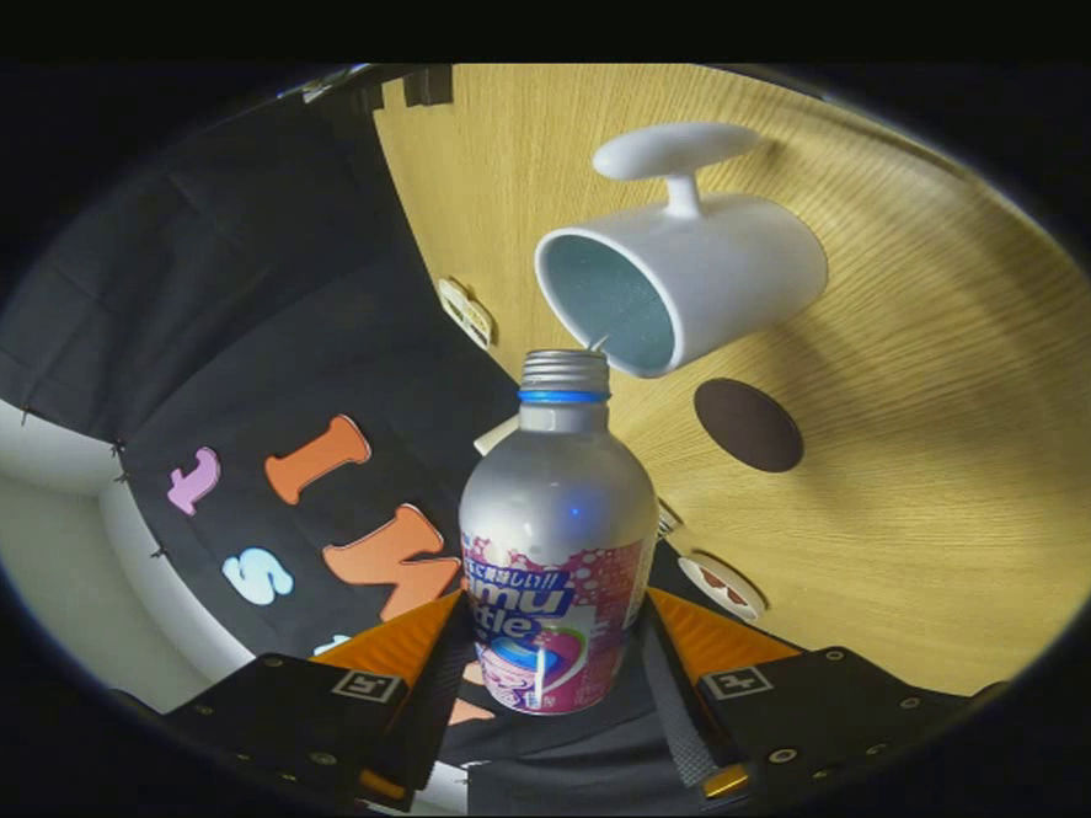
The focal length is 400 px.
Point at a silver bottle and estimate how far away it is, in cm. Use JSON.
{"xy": [561, 497], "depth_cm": 10.0}
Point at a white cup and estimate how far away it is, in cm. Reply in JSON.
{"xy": [670, 276], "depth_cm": 9.2}
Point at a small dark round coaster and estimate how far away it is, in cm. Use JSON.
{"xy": [747, 423], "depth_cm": 25.0}
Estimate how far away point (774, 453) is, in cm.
24.5
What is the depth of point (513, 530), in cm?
10.1
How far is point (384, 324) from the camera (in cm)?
74.0
